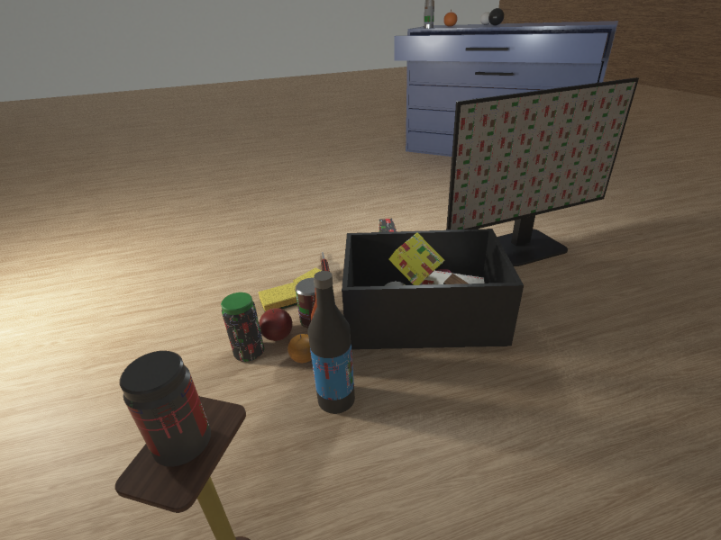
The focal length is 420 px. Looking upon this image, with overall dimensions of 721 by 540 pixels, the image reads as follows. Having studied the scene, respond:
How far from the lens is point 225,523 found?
0.545 meters

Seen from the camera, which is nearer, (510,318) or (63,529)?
(63,529)

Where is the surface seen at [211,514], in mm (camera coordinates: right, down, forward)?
(-185, 304, 519)

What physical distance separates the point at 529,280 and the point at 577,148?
0.407 m

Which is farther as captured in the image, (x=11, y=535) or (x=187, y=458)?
(x=11, y=535)

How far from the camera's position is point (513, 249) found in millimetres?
1305

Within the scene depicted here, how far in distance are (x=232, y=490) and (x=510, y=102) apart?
1044 millimetres

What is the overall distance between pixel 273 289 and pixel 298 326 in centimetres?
15.3

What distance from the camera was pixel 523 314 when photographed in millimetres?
1053

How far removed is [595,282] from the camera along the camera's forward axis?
1.158 metres

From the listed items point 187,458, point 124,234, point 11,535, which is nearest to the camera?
point 187,458

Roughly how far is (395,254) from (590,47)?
1198 millimetres

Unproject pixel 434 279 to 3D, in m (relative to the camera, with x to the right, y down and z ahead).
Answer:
(0.178, 0.023, 1.001)

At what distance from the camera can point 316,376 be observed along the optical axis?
2.575ft

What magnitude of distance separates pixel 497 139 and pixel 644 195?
933 mm

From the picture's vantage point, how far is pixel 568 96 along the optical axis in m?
1.102

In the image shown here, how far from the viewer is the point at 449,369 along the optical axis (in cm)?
90.7

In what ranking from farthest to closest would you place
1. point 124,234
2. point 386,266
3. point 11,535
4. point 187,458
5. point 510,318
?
point 124,234, point 386,266, point 510,318, point 11,535, point 187,458

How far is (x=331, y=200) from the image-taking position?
5.657ft

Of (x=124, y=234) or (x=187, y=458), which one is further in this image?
(x=124, y=234)

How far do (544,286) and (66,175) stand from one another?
7.560 feet

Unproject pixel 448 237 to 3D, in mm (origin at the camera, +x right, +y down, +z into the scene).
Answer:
(229, -86, 1090)

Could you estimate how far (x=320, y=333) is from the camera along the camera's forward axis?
72.1 centimetres
